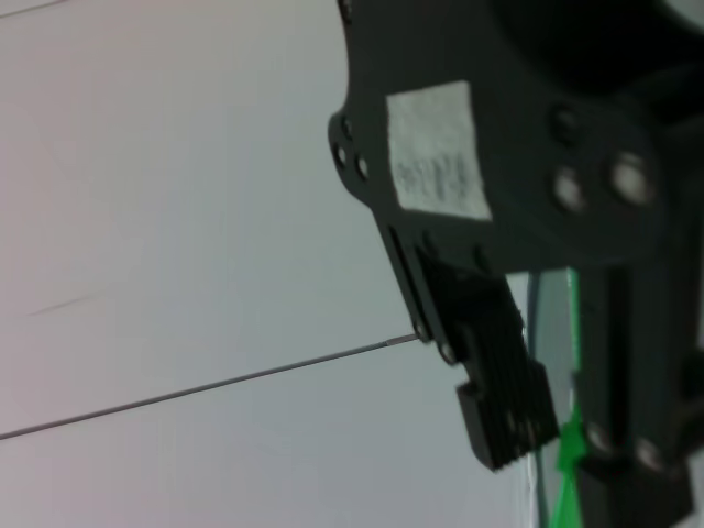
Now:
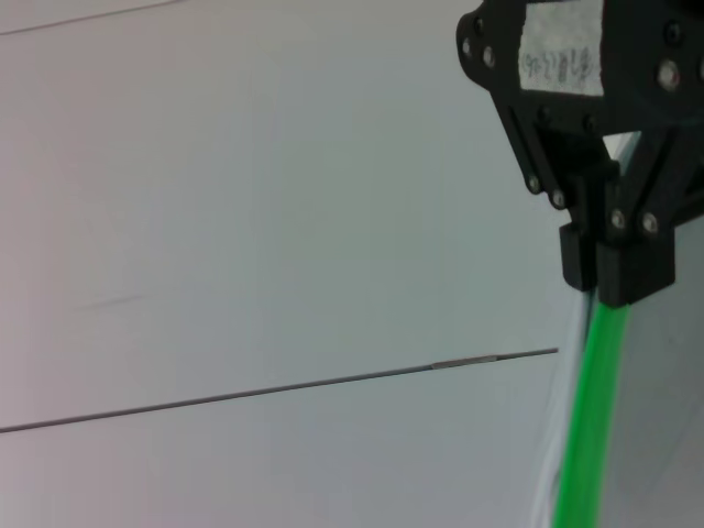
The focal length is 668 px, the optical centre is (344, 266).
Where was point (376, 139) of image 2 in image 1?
[313, 118]
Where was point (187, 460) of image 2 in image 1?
[146, 461]
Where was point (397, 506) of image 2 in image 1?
[362, 485]
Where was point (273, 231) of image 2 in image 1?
[215, 221]
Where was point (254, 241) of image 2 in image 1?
[197, 232]
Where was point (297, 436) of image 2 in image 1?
[257, 425]
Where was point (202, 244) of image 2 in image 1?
[144, 240]
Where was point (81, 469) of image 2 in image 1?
[38, 480]
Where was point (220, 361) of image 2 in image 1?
[172, 357]
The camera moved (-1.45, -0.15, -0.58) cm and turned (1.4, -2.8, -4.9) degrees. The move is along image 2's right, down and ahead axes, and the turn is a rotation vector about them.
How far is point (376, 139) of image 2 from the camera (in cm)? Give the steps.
In image 1: (313, 118)
Lens distortion: small
Corrected for the turn = (313, 118) rotated by (-1.4, 2.8, 4.9) degrees = (358, 134)
Parallax in x = 358 - 376 = -18 px
Pixels from centre = 358 - 344 = 14 px
Depth = (focal length * move right - pixels from centre * move ahead) / parallax = (668 * (-1.45) - 14 * (-0.58)) / (-18) = (-968.6 - (-8.12)) / (-18) = -960.48 / (-18) = 53.4 cm
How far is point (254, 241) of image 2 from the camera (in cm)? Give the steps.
In image 1: (197, 232)
Lens distortion: small
Corrected for the turn = (197, 232) rotated by (-1.4, 2.8, 4.9) degrees = (234, 238)
Parallax in x = 234 - 254 = -20 px
Pixels from centre = 234 - 344 = -110 px
Depth = (focal length * move right - pixels from centre * move ahead) / parallax = (668 * (-1.45) - (-110) * (-0.58)) / (-20) = (-968.6 - 63.8) / (-20) = -1032.4 / (-20) = 51.6 cm
